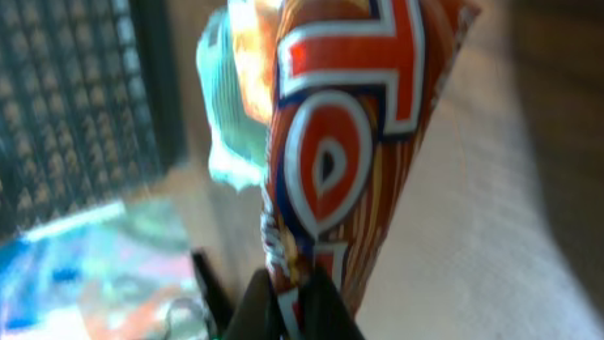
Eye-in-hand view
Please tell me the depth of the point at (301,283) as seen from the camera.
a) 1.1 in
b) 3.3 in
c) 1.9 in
b) 3.3 in
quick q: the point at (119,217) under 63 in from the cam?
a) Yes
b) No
a) Yes
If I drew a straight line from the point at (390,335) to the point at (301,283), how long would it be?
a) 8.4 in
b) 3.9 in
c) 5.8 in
c) 5.8 in
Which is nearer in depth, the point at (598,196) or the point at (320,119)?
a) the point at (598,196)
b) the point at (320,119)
b) the point at (320,119)
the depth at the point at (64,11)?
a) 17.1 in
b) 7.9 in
a) 17.1 in
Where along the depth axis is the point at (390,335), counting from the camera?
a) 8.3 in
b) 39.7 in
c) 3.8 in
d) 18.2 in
a) 8.3 in
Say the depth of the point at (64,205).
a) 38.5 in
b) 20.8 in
b) 20.8 in
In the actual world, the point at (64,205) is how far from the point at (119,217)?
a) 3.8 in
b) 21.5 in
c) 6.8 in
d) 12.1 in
b) 21.5 in
